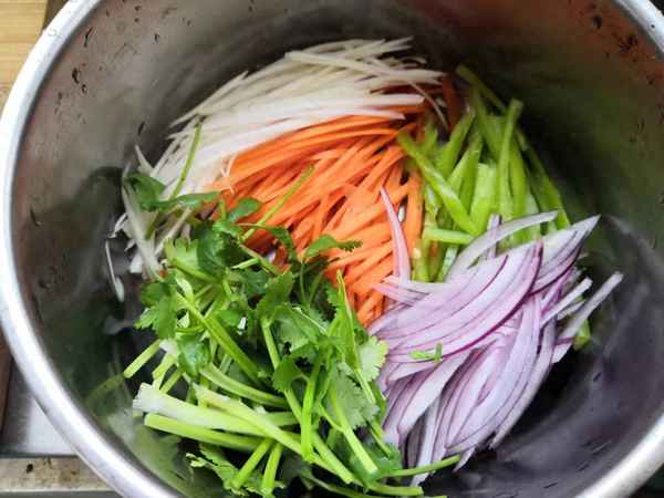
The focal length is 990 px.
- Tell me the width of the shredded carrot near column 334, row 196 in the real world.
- 0.079 m
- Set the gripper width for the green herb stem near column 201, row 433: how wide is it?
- 0.005 m
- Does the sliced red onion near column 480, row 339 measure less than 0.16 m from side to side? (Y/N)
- Y
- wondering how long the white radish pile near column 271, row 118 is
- 0.149 m
